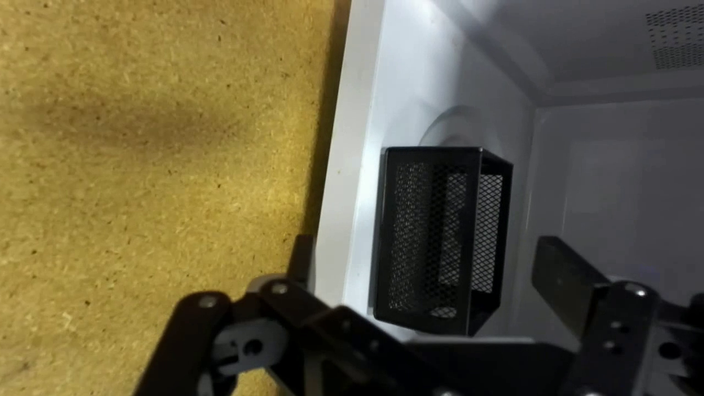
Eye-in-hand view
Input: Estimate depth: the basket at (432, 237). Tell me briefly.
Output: 10.0 in or so.
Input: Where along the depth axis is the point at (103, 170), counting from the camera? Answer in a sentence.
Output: The camera is 7.5 in from the point at (103, 170).
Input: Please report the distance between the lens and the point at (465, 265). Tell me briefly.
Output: 9.3 in or so.
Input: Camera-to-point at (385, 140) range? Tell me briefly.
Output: About 10.5 in.
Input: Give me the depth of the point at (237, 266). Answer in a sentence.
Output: The camera is 9.9 in from the point at (237, 266).
